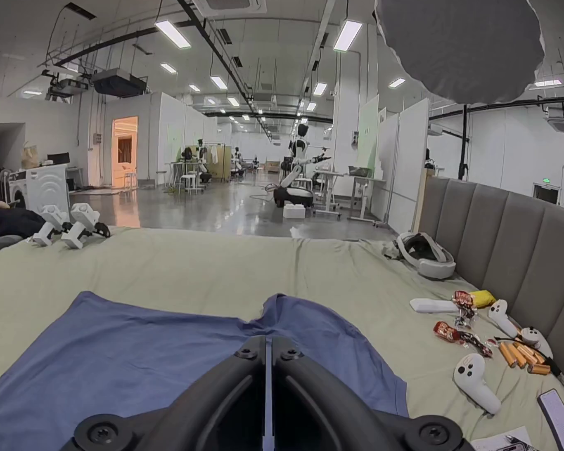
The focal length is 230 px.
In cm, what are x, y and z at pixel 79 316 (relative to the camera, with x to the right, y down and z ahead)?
(-43.3, 18.8, 35.0)

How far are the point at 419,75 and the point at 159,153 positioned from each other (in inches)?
271.58

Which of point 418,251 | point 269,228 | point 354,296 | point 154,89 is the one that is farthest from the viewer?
point 154,89

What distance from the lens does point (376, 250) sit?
37.09 inches

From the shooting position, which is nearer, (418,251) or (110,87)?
(418,251)

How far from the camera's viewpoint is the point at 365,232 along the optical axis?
316.8 cm

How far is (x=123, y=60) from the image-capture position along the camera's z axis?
463.9 centimetres

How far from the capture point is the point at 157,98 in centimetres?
578.0

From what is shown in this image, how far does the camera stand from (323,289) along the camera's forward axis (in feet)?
2.006

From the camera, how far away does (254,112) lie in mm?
6814

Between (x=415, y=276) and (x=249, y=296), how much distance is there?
1.821 ft

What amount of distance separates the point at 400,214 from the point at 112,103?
836.2cm

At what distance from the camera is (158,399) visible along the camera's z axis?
24.0 cm

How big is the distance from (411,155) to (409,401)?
2.977 m

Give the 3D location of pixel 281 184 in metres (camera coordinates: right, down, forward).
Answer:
(0.000, -0.756, 4.267)

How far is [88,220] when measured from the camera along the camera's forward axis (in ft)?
2.505

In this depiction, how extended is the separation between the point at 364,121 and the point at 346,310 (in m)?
4.384

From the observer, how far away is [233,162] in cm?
685.7

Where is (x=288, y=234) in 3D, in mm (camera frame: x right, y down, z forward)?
(83, 109, 2839)

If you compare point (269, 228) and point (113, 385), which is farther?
point (269, 228)

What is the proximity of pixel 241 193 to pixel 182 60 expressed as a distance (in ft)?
15.432

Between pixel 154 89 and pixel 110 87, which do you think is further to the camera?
pixel 154 89

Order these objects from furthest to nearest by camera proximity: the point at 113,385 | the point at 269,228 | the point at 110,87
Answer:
the point at 110,87 → the point at 269,228 → the point at 113,385
